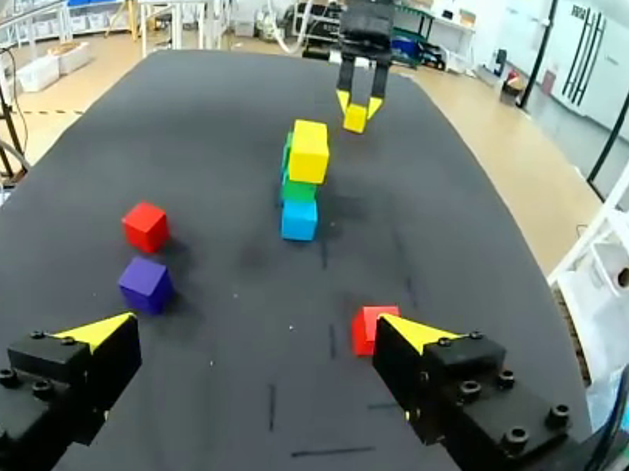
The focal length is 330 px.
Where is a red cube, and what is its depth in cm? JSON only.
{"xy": [146, 223], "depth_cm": 27.3}
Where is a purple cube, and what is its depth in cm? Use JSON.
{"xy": [146, 285], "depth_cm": 22.6}
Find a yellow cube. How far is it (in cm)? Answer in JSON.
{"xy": [357, 115], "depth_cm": 46.6}
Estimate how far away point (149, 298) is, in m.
0.222
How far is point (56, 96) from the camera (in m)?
2.204
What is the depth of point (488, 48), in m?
3.789
